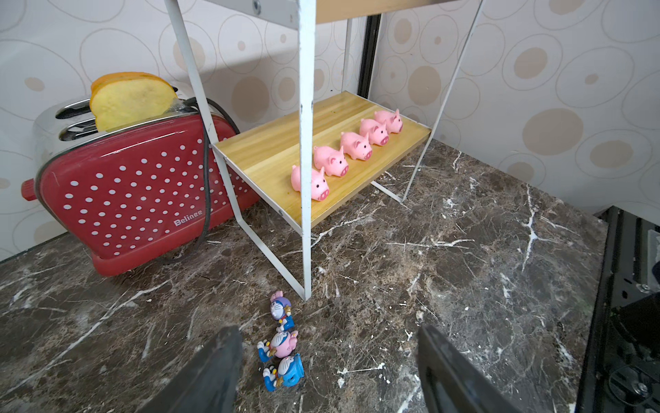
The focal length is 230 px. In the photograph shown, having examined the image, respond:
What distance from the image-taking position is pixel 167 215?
360mm

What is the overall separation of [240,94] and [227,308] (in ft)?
1.496

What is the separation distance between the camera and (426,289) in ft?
1.238

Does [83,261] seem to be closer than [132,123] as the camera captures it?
No

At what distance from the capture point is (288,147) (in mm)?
337

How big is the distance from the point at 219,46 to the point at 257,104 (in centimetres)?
14.9

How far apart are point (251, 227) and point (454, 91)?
65.0 centimetres

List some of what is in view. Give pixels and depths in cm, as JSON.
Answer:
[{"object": "yellow toast slice", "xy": [132, 98], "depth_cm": 30.5}, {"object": "marble tabletop", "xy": [446, 250], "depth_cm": 42.9}]

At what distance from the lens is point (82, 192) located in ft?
0.905

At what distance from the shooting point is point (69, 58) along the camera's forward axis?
0.347 metres

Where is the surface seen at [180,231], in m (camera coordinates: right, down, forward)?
(-0.246, 0.040, 0.387)

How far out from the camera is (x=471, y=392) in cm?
6.2

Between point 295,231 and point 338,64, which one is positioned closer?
point 295,231

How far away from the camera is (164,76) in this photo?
17.30 inches

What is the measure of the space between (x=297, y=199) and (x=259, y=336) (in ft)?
0.639

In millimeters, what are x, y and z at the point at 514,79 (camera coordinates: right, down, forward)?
(449, -285, 553)

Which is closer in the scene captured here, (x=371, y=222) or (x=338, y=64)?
(x=371, y=222)

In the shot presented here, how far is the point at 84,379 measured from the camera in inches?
11.09
